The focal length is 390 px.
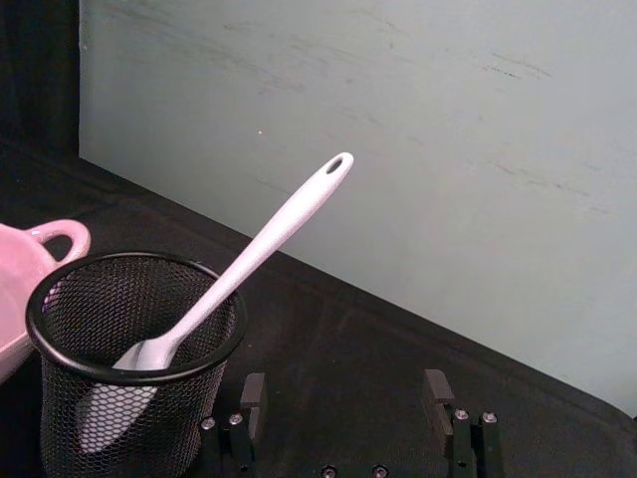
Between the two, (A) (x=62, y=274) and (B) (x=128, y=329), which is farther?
(B) (x=128, y=329)

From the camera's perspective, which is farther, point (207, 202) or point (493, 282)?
point (207, 202)

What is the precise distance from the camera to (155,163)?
824 mm

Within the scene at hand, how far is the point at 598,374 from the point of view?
0.703 metres

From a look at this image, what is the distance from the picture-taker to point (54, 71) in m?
0.742

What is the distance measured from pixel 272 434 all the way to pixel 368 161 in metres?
0.514

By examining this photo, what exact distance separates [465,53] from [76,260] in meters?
0.591

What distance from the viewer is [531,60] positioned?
557mm

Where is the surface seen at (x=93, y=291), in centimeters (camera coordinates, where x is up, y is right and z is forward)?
(-2.7, -11.7, 20.2)

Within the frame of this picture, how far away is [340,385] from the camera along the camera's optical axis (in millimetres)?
316

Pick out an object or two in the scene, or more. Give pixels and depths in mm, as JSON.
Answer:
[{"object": "spoon", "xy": [270, 239], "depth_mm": 186}]

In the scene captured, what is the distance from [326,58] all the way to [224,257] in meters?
0.411

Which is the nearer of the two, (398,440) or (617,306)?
(398,440)

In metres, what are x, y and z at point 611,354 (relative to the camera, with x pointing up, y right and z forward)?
(-0.200, 0.514, 0.680)

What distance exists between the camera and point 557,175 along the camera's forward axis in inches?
23.71

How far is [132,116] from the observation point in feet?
2.622

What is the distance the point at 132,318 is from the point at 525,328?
0.699 meters

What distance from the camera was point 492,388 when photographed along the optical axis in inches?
14.74
